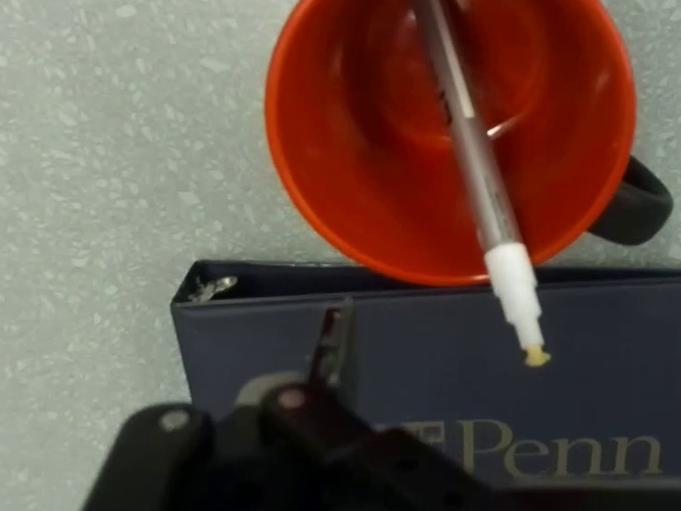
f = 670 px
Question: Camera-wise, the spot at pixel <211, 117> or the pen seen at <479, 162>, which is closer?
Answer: The pen seen at <479, 162>.

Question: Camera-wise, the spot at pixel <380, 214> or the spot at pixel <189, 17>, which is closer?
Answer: The spot at pixel <380, 214>.

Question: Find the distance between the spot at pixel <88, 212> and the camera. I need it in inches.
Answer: About 11.4in from the camera.

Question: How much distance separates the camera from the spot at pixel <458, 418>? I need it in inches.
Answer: 11.0in from the camera.

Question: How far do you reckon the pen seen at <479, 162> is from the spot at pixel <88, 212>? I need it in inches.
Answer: Close to 7.1in.

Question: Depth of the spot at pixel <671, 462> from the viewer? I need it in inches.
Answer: Around 11.0in.

